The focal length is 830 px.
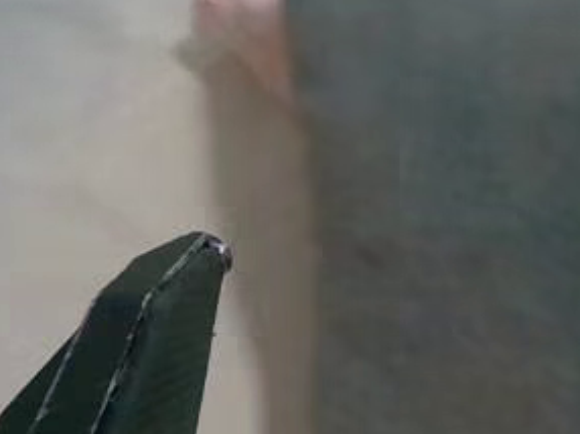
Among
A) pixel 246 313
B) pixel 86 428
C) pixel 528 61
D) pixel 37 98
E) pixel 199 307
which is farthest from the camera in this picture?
pixel 37 98

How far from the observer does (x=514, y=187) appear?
229mm

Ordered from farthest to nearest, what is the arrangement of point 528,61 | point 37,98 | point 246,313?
1. point 37,98
2. point 246,313
3. point 528,61

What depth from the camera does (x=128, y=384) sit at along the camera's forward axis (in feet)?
0.267

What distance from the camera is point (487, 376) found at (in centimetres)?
23.4

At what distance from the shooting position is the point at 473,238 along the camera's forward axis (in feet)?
0.774

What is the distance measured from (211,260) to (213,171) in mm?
332

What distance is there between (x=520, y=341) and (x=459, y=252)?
31 millimetres

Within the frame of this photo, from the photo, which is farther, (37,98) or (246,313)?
(37,98)

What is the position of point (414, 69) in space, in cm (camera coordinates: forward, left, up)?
(25.8, -4.0, 4.7)

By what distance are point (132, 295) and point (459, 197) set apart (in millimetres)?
163

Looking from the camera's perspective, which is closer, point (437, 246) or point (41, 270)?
point (437, 246)

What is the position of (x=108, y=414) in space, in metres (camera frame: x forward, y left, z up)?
(0.078, 0.016, -0.017)

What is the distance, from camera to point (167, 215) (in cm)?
42.9

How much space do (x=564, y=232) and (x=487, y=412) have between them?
2.25 inches

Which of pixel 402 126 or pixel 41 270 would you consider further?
pixel 41 270

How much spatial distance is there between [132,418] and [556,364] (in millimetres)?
166

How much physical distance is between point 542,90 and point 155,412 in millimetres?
173

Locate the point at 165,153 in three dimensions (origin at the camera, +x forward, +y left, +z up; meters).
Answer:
(0.454, 0.065, 0.035)

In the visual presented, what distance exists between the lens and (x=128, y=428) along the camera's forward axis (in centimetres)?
8.1

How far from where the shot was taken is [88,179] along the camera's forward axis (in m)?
0.455

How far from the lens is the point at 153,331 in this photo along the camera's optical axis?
0.088 meters

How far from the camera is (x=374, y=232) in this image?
0.866ft
